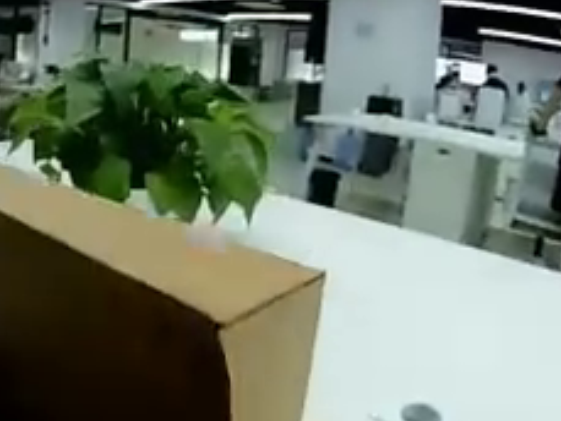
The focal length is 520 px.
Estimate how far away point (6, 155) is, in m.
1.529
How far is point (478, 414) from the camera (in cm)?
43.0
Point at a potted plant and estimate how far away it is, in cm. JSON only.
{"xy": [167, 130], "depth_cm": 63.4}
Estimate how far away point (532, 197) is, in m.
2.551
